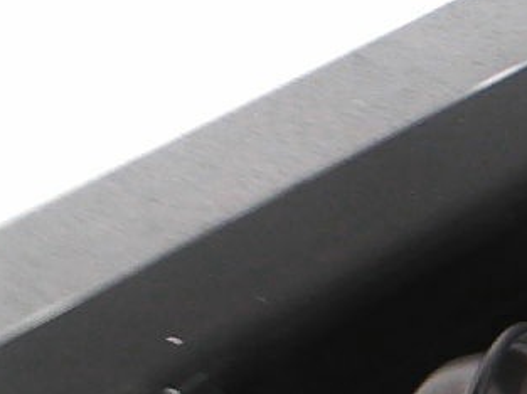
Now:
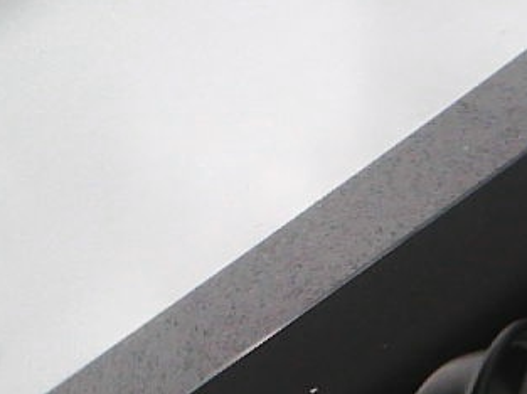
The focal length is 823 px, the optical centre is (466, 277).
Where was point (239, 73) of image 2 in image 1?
out of view
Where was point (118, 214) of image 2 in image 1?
out of view
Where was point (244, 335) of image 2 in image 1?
[86, 272]
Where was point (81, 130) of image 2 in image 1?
out of view
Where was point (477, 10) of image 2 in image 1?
out of view
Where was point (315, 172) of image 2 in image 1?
[187, 102]
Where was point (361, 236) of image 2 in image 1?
[235, 179]
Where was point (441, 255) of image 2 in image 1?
[330, 210]
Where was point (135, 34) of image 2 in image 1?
out of view
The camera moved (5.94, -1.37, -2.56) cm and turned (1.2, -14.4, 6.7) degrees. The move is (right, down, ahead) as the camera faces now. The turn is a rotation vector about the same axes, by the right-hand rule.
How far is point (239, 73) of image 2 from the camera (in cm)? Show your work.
In image 1: out of view, so can't triangulate
Estimated depth ≈ 56.1 cm
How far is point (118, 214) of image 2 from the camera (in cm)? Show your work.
In image 1: out of view, so can't triangulate
Estimated depth ≈ 58.9 cm
